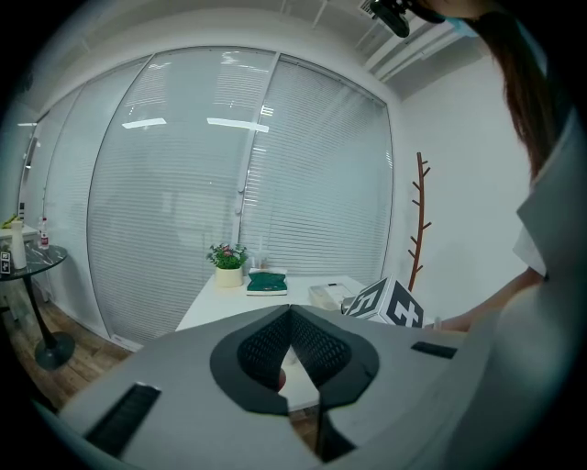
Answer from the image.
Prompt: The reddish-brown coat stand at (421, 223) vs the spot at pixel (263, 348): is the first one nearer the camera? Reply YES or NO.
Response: NO

